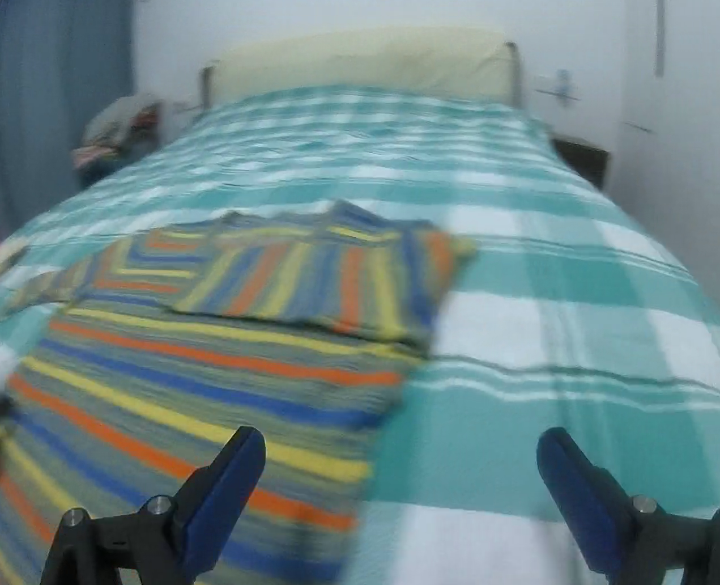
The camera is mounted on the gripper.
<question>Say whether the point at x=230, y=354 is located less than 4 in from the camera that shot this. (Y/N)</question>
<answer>N</answer>
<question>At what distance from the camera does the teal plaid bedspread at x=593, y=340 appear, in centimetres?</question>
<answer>20.1 cm, roughly.</answer>
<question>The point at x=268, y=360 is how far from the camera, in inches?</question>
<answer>8.2 in from the camera.</answer>
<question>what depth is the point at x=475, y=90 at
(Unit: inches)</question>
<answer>Approximately 53.8 in.</answer>
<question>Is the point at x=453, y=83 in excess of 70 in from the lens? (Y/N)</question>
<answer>N</answer>
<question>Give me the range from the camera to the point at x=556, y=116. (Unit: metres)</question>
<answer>About 1.476 m.</answer>
